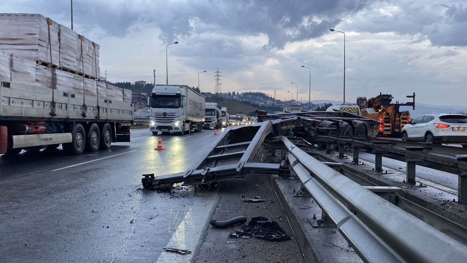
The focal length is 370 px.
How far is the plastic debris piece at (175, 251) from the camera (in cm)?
380.7
